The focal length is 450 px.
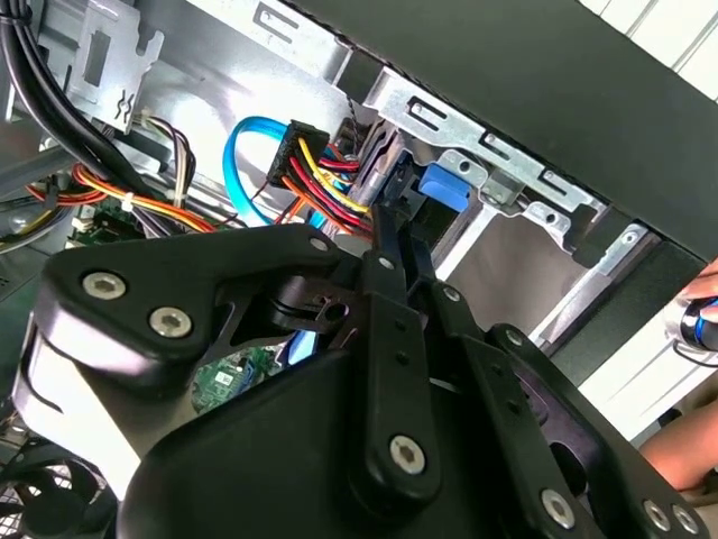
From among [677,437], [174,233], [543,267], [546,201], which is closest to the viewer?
[546,201]

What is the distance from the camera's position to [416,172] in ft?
0.499

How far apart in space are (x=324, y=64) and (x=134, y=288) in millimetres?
80

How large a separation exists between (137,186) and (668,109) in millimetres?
216

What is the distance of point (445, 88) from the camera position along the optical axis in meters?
0.118

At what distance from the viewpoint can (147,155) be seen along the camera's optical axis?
294mm

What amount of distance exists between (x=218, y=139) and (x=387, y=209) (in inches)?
7.32

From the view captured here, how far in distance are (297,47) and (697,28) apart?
0.277 m

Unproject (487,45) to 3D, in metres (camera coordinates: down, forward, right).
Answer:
(-0.057, 0.113, 0.033)

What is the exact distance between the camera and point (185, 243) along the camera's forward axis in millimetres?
89

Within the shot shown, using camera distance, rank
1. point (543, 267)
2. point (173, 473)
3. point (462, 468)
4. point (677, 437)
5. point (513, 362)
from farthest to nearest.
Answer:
point (677, 437), point (543, 267), point (513, 362), point (462, 468), point (173, 473)

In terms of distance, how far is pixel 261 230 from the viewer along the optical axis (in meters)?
0.106

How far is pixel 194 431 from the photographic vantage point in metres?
0.062

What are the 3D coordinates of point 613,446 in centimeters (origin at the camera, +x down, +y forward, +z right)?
(3.8, 9.3, 5.4)

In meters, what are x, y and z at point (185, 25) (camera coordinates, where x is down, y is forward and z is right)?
(-0.145, 0.264, -0.104)

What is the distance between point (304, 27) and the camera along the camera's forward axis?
11.5cm

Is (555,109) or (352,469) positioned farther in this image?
(555,109)

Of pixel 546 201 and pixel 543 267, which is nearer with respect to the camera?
pixel 546 201

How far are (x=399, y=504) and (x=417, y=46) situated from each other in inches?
4.12

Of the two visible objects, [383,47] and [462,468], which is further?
[383,47]

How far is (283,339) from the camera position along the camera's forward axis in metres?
0.110

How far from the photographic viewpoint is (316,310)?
0.112 m

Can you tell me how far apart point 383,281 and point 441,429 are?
0.134 feet
